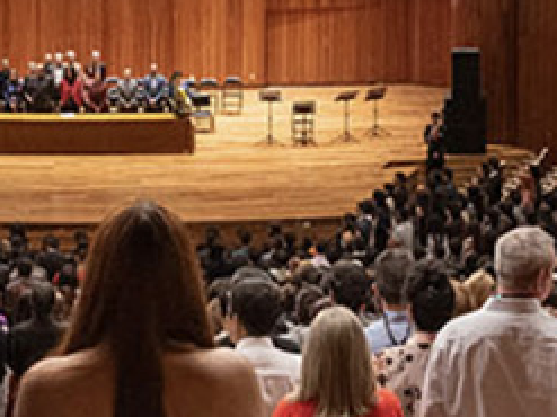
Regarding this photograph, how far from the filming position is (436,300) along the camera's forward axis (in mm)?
6457

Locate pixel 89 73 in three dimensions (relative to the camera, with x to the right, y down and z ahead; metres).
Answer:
(-1.93, -1.37, 28.11)

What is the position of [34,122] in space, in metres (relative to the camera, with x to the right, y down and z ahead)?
(-2.33, -0.82, 26.40)

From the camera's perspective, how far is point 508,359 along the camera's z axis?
5502 millimetres

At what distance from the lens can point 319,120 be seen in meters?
30.8

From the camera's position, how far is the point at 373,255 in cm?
1861

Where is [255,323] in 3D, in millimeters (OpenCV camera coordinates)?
(-50, 246, 5954)

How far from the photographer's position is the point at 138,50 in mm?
36137

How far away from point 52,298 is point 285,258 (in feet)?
32.4

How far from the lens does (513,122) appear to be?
2816 centimetres

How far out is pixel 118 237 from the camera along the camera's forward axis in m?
3.65

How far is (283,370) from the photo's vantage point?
230 inches

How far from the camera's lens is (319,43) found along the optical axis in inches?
1421
